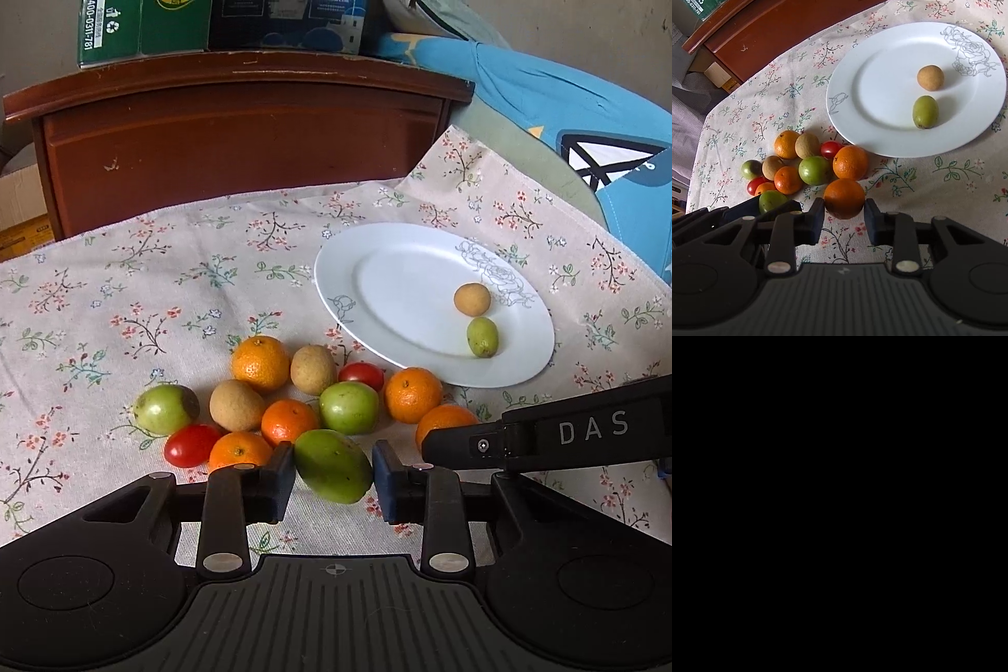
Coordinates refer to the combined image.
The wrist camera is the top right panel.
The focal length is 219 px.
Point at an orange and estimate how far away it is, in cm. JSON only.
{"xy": [844, 197], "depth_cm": 13.7}
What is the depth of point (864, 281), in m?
0.051
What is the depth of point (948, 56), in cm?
21.8
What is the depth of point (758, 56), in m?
0.376
